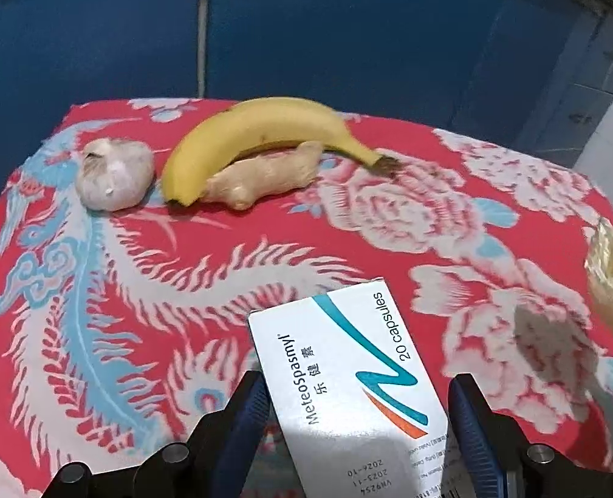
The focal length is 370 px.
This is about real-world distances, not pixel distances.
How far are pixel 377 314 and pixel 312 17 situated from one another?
433 mm

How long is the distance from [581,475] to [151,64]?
0.486 meters

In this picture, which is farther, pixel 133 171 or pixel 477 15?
pixel 477 15

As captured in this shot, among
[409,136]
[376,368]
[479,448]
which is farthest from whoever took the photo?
[409,136]

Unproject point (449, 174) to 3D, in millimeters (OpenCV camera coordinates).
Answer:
(113, -61, 281)

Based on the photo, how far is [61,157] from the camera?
25.8cm

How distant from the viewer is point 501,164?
1.013 ft

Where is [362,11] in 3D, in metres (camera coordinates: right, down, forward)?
(0.062, -0.322, 0.430)

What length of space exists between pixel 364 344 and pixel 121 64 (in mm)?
418

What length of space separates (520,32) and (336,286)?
2.194 ft

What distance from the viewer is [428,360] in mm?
173

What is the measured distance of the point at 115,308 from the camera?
0.177 meters

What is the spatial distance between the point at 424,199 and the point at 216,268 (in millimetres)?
150

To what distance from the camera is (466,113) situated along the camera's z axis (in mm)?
669

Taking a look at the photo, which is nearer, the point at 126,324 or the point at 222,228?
the point at 126,324

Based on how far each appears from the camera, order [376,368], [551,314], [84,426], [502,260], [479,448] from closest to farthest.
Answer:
[479,448], [376,368], [84,426], [551,314], [502,260]

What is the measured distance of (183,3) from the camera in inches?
13.30

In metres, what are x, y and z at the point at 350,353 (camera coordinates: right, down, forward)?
(0.013, 0.033, 0.113)

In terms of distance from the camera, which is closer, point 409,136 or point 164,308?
point 164,308

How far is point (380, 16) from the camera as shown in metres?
0.443

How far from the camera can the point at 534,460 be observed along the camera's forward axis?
62 millimetres

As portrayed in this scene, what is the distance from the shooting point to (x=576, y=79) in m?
0.709

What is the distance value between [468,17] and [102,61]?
53.2 cm
